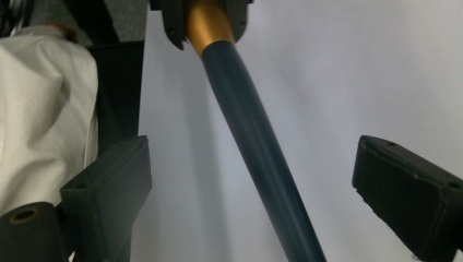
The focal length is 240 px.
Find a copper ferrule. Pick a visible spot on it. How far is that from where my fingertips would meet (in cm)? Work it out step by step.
Where the fingertips would meet: at (249, 144), depth ≈ 11.2 cm
Copper ferrule: at (210, 30), depth ≈ 11.0 cm
Ahead = object depth - fingertip depth = 11.0 - 11.2 = -0.2 cm
Right of the fingertips ≈ -1.8 cm
Down from the fingertips ≈ -5.3 cm
Straight-line distance = √(ahead² + right² + down²) = √((-0.2)² + (-1.8)² + (-5.3)²) = 5.6 cm
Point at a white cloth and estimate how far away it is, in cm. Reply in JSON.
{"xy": [48, 80], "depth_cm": 24.4}
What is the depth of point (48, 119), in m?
0.235
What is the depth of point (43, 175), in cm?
21.7
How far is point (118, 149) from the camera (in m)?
0.082
